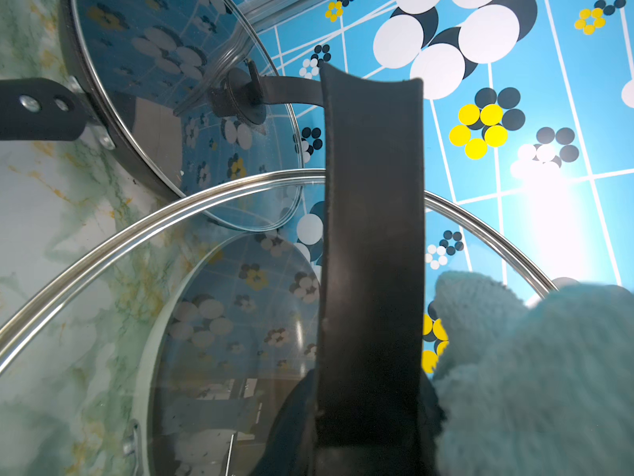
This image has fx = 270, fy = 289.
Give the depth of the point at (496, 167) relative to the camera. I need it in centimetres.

39.1 centimetres

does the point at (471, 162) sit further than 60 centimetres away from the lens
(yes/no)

no

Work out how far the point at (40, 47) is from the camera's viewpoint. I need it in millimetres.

273 millimetres

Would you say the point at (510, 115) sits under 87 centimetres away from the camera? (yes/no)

yes

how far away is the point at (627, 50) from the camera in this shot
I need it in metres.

0.323 metres

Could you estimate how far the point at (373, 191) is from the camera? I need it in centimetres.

8.2 centimetres

